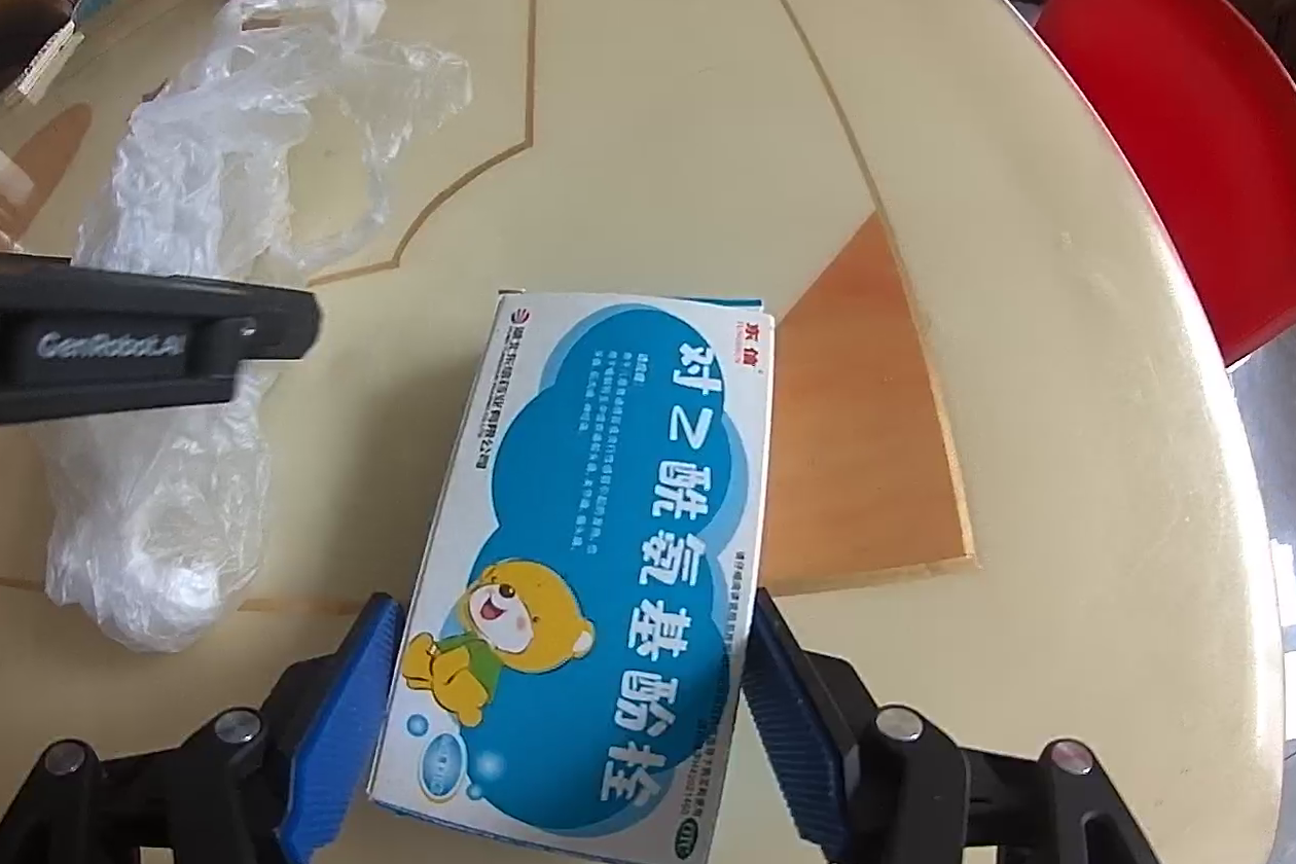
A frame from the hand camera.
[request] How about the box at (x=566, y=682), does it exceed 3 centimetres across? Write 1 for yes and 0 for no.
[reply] 1
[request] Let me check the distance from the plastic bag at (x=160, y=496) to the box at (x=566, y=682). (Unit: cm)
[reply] Straight line: 10 centimetres.
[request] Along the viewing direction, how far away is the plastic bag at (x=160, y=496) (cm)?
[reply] 12 centimetres.
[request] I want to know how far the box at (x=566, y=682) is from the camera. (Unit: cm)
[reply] The camera is 10 centimetres from the box at (x=566, y=682).
